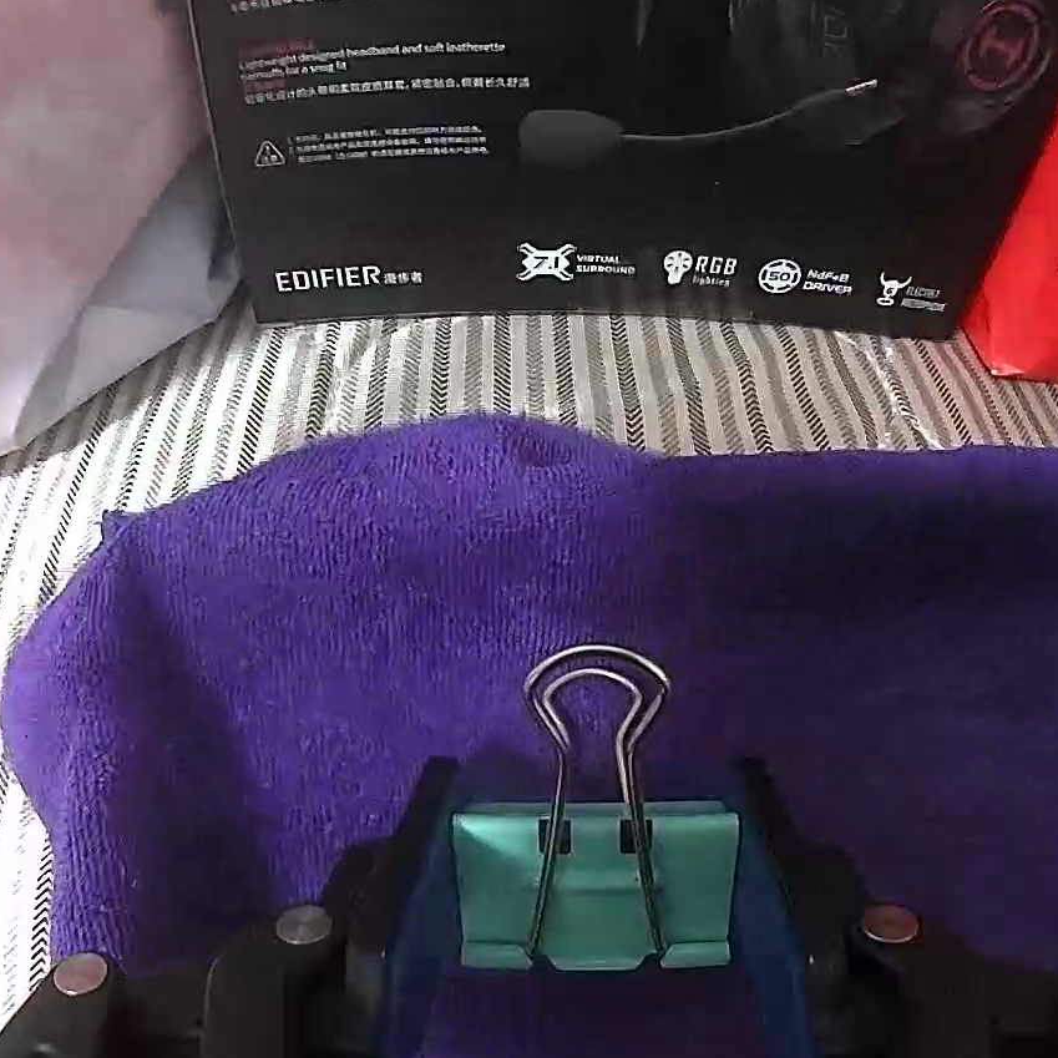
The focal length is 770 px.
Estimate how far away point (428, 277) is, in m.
0.18
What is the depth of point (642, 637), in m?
0.14
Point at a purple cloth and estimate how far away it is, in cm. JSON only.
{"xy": [976, 661], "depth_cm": 14.8}
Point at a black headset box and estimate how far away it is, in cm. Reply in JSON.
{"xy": [560, 13], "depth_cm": 12.7}
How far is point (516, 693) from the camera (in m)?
0.13
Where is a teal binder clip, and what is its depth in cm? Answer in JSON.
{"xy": [575, 885], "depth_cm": 10.4}
